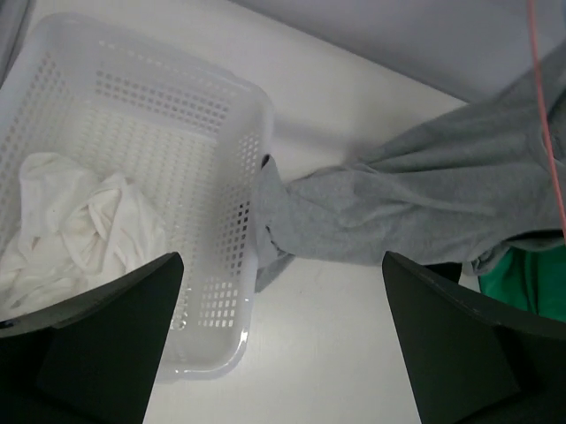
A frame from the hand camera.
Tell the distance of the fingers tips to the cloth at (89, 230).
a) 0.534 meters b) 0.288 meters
b) 0.288 meters
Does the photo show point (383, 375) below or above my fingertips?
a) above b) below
b) below
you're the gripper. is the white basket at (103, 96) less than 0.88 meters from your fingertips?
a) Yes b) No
a) Yes
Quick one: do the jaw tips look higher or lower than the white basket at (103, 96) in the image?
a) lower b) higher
a) lower
